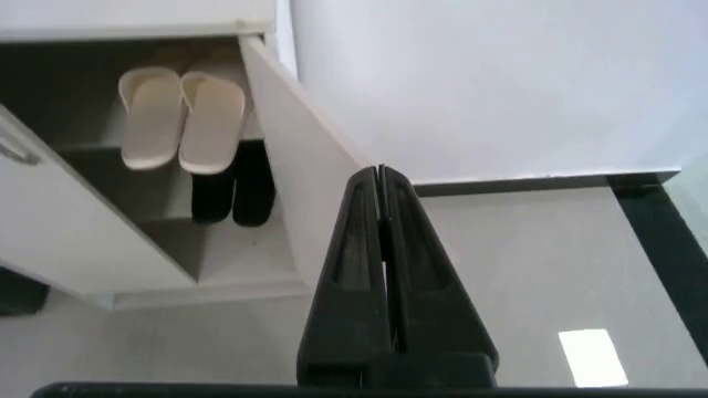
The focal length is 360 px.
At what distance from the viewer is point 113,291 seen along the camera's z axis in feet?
2.876

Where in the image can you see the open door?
(310, 155)

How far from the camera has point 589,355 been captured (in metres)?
0.911

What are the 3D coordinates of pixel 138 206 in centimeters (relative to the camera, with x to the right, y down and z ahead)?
(-42.6, 1.8, 72.0)

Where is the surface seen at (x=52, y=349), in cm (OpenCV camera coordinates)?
(-74.1, 37.8, 88.9)

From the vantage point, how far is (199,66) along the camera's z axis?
53.5cm

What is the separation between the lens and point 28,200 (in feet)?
1.662

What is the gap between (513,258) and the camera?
3.339 feet

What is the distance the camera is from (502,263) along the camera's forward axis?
1.008 metres

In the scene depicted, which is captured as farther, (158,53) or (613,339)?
(613,339)

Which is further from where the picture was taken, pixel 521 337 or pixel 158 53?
pixel 521 337

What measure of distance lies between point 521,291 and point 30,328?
1279mm

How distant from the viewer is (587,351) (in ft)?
3.006

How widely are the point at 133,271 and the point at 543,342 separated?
0.993 meters

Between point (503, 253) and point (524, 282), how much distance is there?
93 millimetres

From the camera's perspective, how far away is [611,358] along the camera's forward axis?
0.910 metres

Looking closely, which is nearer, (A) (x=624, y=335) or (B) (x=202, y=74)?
(B) (x=202, y=74)

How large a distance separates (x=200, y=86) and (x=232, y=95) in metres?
0.052
